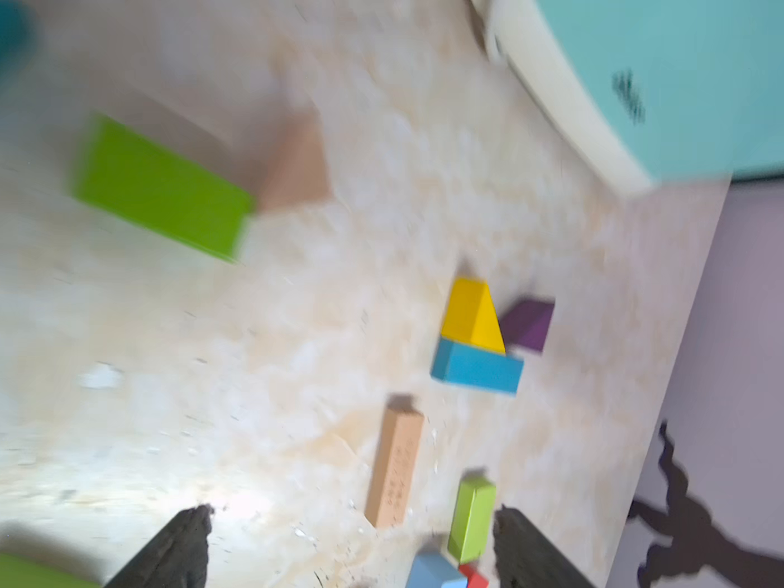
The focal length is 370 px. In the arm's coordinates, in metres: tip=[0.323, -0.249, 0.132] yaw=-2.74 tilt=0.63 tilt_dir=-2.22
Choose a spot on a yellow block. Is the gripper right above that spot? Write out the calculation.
Yellow block: at (471, 325)
Where the gripper would land: (220, 388)
Error right in the picture ≈ 0.162 m
Error up in the picture ≈ 0.018 m
Picture right, in the arm's axes = (cos(yaw), sin(yaw)) = (cos(-2.74), sin(-2.74)) = (-0.920, -0.391)
Picture up, in the arm's axes = (-sin(yaw), cos(yaw)) = (0.391, -0.920)
Move = error right × picture right + error up × picture up = 0.162 × (-0.920, -0.391) + 0.018 × (0.391, -0.920) = (-0.142, -0.080) m
Target = tip + move = (0.323, -0.249) + (-0.142, -0.080) = (0.181, -0.329) m
Length of the move = √((-0.142)² + (-0.080)²) = 0.163 m
Lined up (within 0.02 m)? 0.163 ≥ 0.02, so no
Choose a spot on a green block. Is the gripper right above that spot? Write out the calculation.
Green block: at (136, 178)
Where the gripper would land: (220, 388)
Error right in the picture ≈ -0.033 m
Error up in the picture ≈ 0.090 m
Picture right, in the arm's axes = (cos(yaw), sin(yaw)) = (cos(-2.74), sin(-2.74)) = (-0.920, -0.391)
Picture up, in the arm's axes = (-sin(yaw), cos(yaw)) = (0.391, -0.920)
Move = error right × picture right + error up × picture up = -0.033 × (-0.920, -0.391) + 0.090 × (0.391, -0.920) = (0.066, -0.070) m
Target = tip + move = (0.323, -0.249) + (0.066, -0.070) = (0.389, -0.319) m
Length of the move = √(0.066² + (-0.070)²) = 0.096 m
Lined up (within 0.02 m)? 0.096 ≥ 0.02, so no
